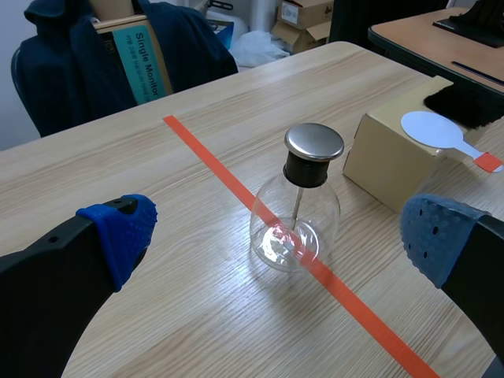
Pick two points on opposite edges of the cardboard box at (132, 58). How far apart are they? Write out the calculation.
True span ~ 8.3 cm
Endpoints: (118, 66), (158, 45)
Apparent span = sqrt((158 - 118)**2 + (66 - 45)**2) = 45 px
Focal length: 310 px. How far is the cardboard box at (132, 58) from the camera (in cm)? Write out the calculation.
Depth = focal length * true span / apparent span = 310 * 8.3 / 45 = 57.2 cm
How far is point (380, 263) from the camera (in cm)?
35.4
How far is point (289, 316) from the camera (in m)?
0.309
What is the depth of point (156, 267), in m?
0.340
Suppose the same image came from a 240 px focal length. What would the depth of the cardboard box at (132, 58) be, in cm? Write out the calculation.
Depth = focal length * true span / apparent span = 240 * 8.3 / 45 = 44.3 cm
